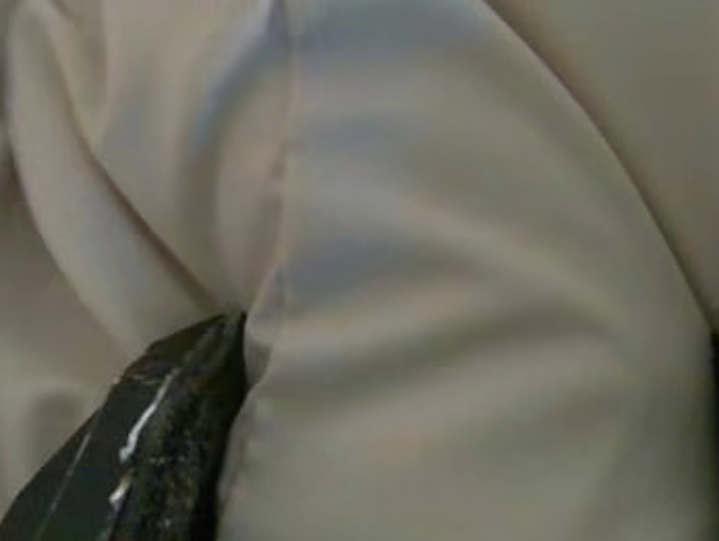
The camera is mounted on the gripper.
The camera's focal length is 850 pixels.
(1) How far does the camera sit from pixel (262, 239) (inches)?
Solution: 4.1 inches.
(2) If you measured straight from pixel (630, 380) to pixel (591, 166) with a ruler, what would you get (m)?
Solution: 0.024 metres.
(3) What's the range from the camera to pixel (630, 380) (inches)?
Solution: 3.8 inches.
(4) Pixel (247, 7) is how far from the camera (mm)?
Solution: 96 millimetres.
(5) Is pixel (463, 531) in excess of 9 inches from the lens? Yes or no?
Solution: No.
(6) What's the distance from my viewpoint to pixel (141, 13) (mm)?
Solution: 108 millimetres.
